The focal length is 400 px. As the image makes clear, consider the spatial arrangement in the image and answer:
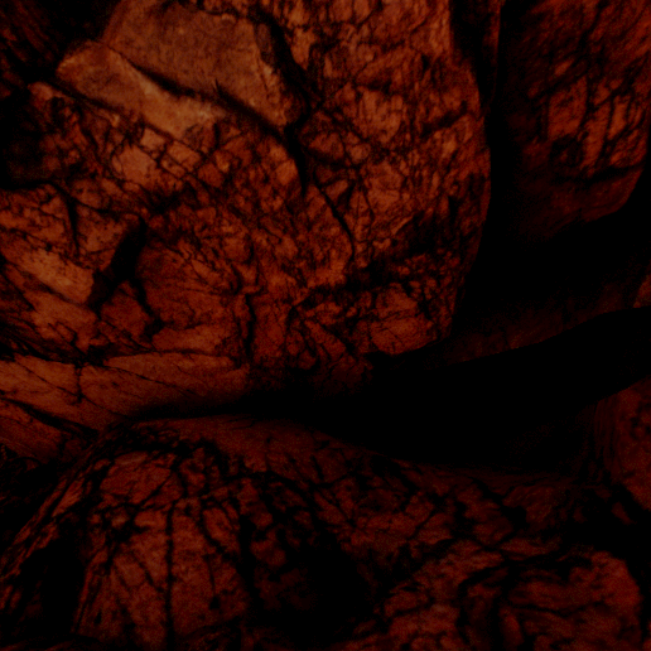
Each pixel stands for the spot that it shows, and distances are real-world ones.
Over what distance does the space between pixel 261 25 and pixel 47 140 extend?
3335mm

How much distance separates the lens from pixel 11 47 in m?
5.35

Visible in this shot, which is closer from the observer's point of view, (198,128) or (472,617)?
(472,617)

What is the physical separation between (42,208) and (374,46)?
5.22 meters

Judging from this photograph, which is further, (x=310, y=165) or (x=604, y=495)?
(x=310, y=165)

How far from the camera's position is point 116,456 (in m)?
6.81

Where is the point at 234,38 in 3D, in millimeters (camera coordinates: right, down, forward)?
(-1167, -3612, 5300)

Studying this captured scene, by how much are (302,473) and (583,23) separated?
6.89 meters

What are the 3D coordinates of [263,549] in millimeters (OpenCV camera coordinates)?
(-840, 2995, 5202)

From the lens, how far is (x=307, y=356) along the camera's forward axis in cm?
787

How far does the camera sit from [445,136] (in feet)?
17.8

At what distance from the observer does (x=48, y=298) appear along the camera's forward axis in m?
7.21

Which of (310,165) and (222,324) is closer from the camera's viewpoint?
(310,165)

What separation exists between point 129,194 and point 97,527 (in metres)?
4.91

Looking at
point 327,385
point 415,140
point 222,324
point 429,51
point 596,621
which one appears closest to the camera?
point 596,621

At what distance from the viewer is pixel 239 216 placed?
6080 millimetres

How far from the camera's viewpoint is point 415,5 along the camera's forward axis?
4798 millimetres

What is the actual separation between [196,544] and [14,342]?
20.8ft

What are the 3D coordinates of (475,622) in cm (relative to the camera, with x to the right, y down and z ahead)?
(157, 314, 412)

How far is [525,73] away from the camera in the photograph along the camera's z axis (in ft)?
18.1

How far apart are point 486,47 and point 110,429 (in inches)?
339

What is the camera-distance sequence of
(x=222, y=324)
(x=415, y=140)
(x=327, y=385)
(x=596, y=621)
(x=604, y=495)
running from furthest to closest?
(x=327, y=385), (x=222, y=324), (x=415, y=140), (x=604, y=495), (x=596, y=621)

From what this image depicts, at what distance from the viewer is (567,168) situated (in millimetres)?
6248
